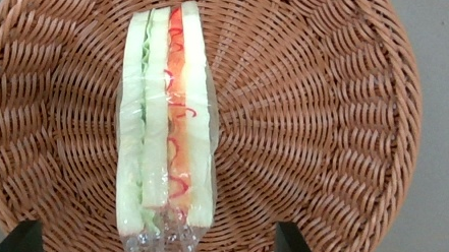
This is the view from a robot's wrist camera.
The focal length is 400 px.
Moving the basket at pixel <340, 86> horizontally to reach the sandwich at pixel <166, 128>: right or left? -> left
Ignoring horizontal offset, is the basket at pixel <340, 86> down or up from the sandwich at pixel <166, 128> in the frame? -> up
